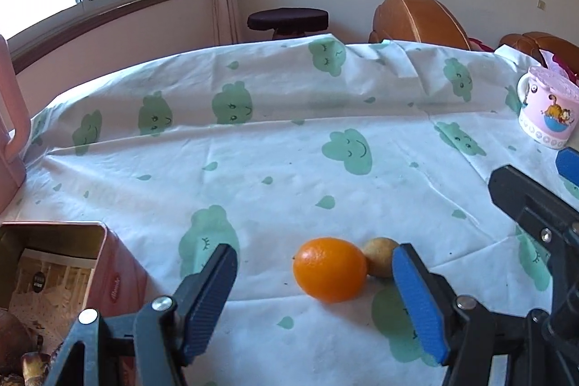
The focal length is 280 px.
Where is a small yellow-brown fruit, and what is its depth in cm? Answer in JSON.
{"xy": [381, 256], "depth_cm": 14.5}
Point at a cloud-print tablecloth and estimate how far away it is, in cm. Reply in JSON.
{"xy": [304, 157], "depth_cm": 23.8}
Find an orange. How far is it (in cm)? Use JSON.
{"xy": [330, 269], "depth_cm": 13.3}
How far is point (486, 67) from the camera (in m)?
0.326
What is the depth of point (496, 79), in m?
0.327
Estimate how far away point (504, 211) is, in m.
0.094
